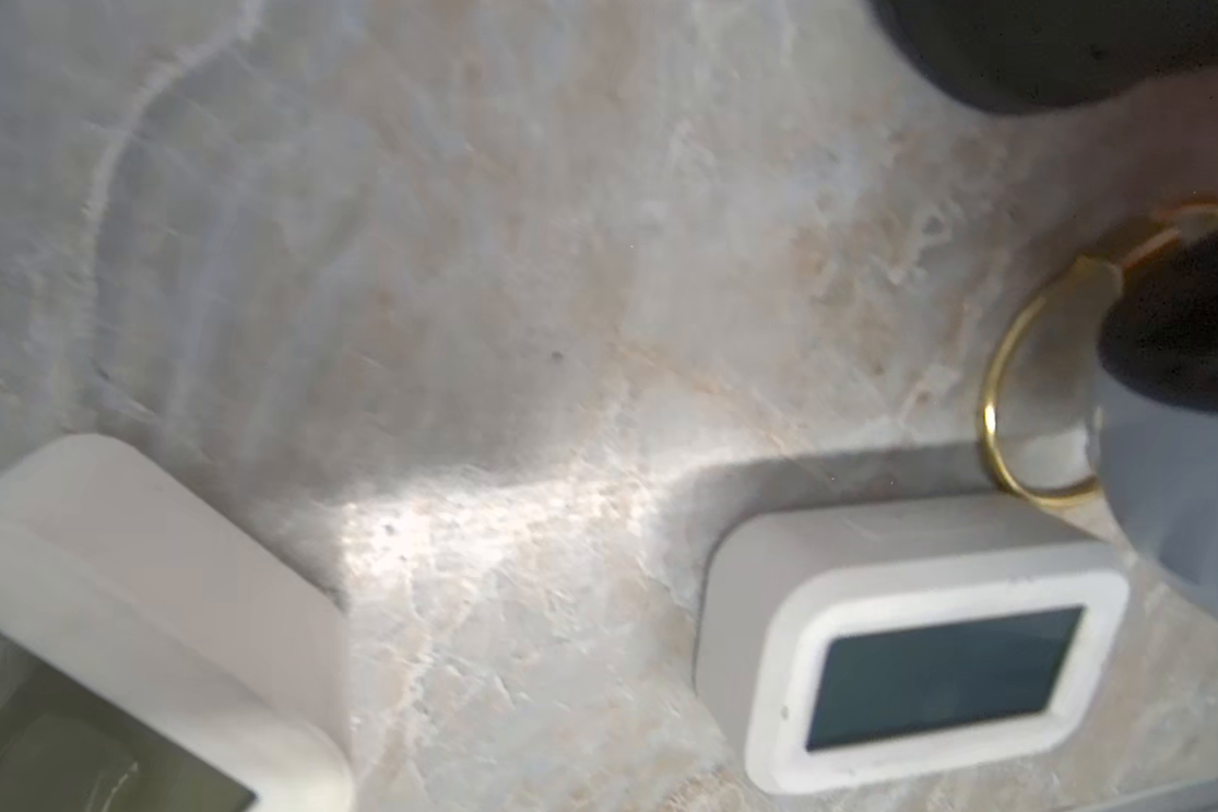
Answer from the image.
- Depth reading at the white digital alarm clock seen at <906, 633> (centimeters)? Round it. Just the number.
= 15
